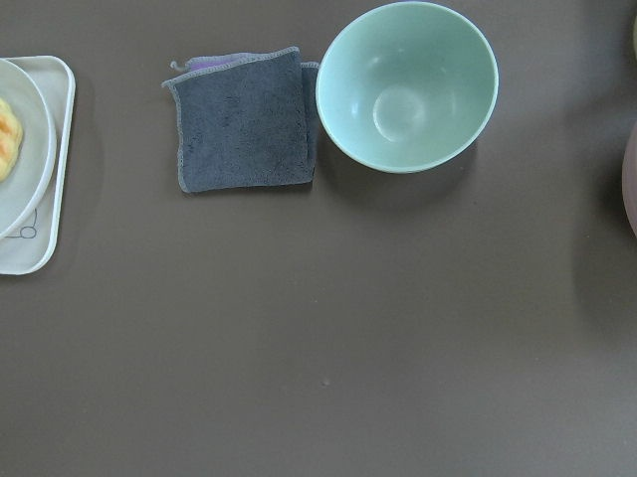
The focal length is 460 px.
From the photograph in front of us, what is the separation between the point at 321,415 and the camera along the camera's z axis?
1.248ft

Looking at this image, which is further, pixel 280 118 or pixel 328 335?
pixel 280 118

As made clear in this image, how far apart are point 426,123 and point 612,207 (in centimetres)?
16.0

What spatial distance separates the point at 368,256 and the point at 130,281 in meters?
0.221

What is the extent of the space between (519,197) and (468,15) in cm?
16.9

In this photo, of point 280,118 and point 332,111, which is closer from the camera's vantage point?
point 332,111

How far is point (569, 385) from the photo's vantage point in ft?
1.147

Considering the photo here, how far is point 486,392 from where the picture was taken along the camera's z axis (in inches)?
14.17

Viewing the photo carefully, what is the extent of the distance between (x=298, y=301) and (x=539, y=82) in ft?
0.901

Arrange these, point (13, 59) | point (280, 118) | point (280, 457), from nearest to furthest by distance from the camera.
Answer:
point (280, 457) < point (280, 118) < point (13, 59)

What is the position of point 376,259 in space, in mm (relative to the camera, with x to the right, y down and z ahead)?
(48, 19, 389)

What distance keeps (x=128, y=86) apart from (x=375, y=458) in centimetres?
41.1

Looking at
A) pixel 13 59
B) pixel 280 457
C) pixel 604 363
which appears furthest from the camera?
pixel 13 59

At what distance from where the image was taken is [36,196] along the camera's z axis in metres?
0.427

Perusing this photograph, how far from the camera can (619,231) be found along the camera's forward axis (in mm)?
357

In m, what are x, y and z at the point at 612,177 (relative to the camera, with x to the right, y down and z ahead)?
(0.232, -0.047, 0.363)

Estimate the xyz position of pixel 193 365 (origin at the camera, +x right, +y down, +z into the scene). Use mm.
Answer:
(-111, 113, 406)

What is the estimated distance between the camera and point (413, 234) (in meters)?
0.387

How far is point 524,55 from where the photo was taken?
390 millimetres

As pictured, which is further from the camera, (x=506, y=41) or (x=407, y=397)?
(x=506, y=41)

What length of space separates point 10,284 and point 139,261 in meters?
0.140

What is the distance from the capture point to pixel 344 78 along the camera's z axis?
0.378 metres

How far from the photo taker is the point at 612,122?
14.52 inches
